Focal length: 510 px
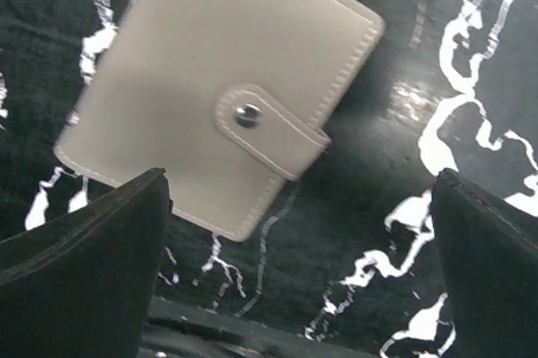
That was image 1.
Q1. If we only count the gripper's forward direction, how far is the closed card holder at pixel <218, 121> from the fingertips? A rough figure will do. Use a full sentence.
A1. Projected onto the approach axis, the distance from the fingertips to the closed card holder at pixel <218, 121> comes to 4 cm.

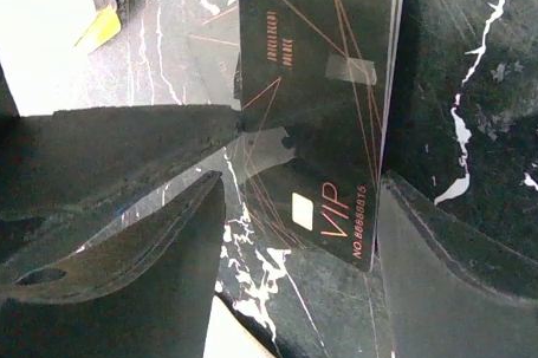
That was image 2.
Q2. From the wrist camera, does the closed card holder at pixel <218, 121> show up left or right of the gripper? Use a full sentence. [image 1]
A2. Relative to the end effector, the closed card holder at pixel <218, 121> falls on the left.

